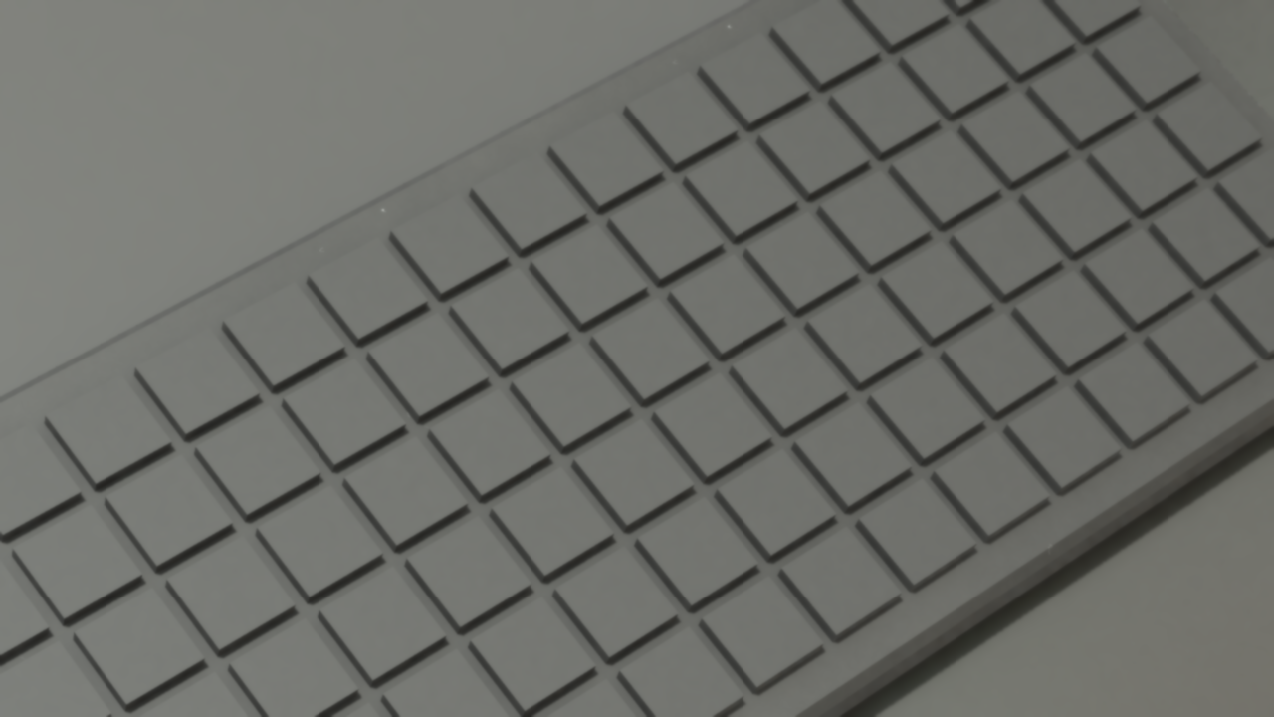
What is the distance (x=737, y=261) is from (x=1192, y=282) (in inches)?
3.70

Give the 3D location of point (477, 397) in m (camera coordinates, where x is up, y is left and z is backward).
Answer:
(-0.007, 0.029, -0.613)

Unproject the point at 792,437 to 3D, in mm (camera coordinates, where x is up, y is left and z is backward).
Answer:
(-15, -29, -623)

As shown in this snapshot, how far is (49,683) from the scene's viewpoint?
564 mm

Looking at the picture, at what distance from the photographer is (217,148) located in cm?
64.6

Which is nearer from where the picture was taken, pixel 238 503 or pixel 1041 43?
pixel 238 503

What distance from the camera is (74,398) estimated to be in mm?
596

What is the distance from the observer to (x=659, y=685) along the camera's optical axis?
0.588 m

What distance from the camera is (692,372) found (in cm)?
62.3

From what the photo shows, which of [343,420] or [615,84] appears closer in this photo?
[343,420]

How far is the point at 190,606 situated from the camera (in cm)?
57.6

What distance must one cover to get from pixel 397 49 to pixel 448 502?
0.112 meters

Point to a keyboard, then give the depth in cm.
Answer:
[669,385], 62.0 cm

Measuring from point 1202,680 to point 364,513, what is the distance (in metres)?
0.163

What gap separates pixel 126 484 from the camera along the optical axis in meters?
0.589

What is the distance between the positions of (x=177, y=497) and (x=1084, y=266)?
186 millimetres

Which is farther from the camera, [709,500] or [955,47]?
[955,47]

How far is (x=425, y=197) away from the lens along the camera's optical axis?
63.3 centimetres
